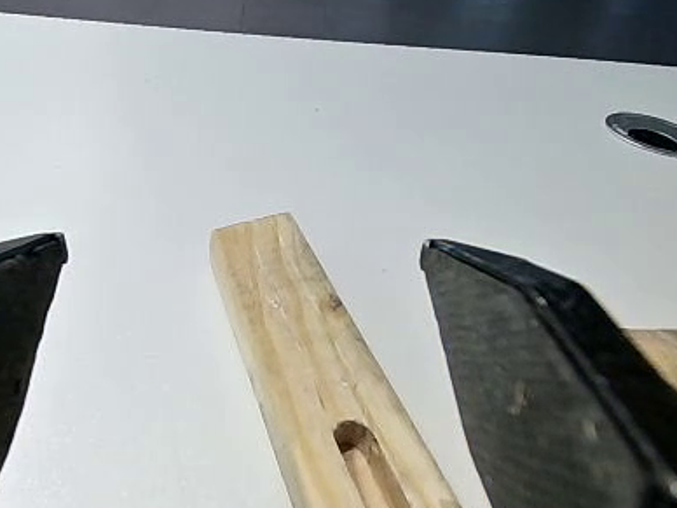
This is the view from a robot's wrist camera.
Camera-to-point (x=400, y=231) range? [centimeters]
Close to 24.7 centimetres.
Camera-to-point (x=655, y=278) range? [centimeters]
Close to 24.9 centimetres.
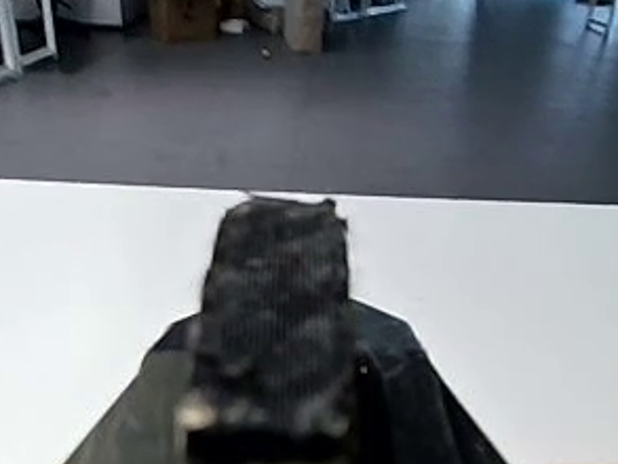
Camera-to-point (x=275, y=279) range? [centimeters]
Close to 6.8 centimetres.
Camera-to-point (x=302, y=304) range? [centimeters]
Close to 6.5 centimetres.
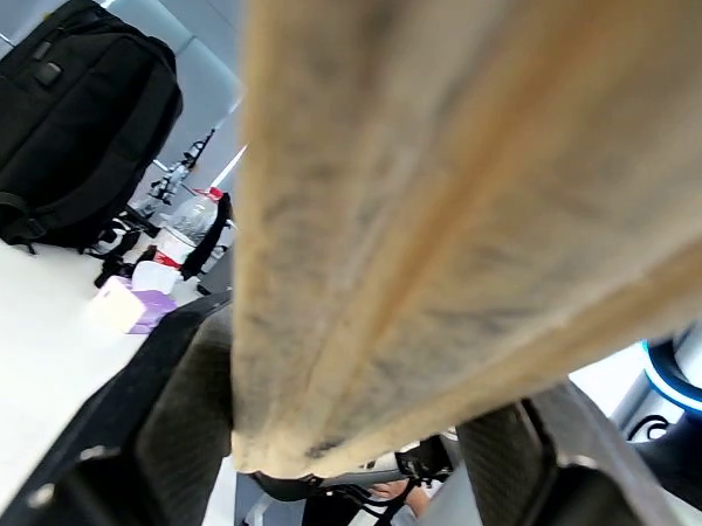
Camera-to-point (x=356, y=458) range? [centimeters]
Close to 7.8 centimetres.
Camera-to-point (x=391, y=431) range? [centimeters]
Close to 6.7 centimetres.
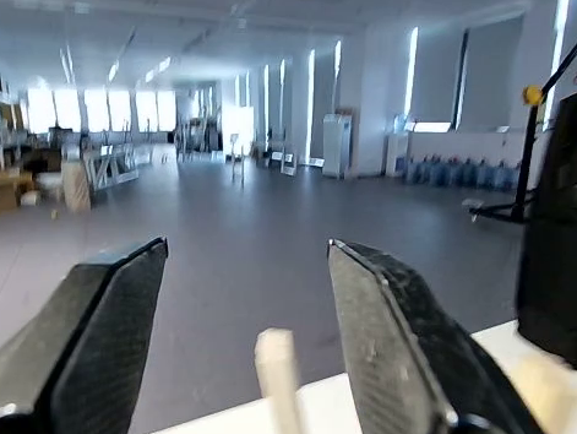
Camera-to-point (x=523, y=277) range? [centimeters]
Close to 72.3 centimetres.
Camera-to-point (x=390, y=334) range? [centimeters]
Close to 6.5 centimetres.
